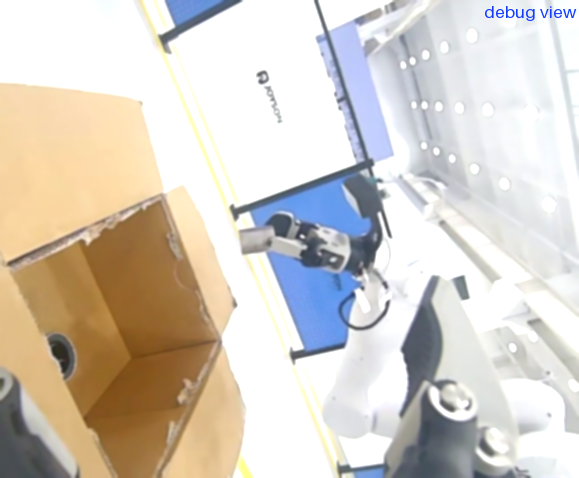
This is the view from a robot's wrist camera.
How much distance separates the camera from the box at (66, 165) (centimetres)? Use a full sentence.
The camera is separated from the box at (66, 165) by 32 cm.
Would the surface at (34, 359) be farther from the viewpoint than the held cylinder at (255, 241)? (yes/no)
No
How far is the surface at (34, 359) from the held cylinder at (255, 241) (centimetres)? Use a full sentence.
The real-world distance between the surface at (34, 359) and the held cylinder at (255, 241) is approximately 37 cm.
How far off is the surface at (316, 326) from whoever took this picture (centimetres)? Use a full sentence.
Measured from the camera, the surface at (316, 326) is 354 cm away.
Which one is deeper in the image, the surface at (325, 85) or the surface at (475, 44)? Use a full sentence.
Given the surface at (475, 44) and the surface at (325, 85), the farther one from the lens is the surface at (475, 44).
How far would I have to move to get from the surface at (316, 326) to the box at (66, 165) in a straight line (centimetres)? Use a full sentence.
The actual distance between the surface at (316, 326) and the box at (66, 165) is close to 335 cm.
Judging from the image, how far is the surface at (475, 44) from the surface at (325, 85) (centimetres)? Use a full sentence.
The direct distance between the surface at (475, 44) and the surface at (325, 85) works out to 575 cm.
